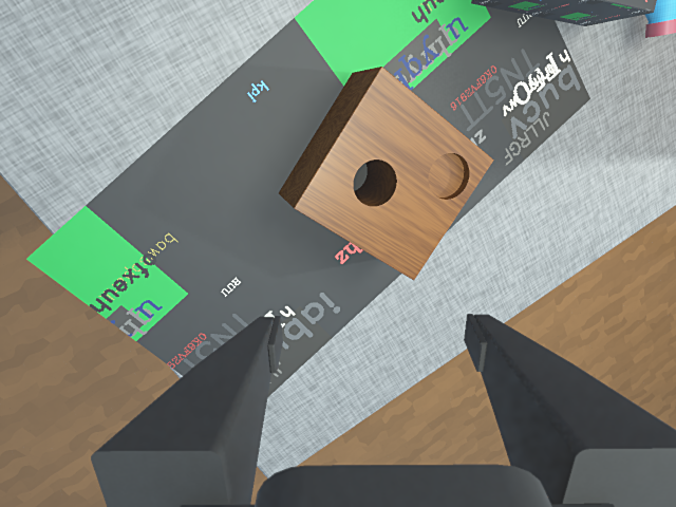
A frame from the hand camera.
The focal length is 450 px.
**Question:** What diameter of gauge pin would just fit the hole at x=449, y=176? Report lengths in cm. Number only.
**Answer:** 4.1

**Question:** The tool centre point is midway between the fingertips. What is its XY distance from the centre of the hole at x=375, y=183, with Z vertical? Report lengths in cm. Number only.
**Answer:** 8.9

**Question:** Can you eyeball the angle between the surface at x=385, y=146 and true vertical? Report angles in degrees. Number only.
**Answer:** 90

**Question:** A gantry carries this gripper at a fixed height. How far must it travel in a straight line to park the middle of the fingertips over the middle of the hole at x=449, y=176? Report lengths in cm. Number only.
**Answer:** 15.9

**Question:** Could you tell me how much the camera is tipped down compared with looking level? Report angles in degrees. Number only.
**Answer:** 65

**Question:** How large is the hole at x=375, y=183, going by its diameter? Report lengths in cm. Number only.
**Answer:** 4.0

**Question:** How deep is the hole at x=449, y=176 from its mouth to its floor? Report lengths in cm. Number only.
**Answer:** 0.9

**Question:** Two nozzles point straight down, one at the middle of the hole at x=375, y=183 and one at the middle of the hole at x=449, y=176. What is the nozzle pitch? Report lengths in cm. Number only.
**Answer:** 7.0

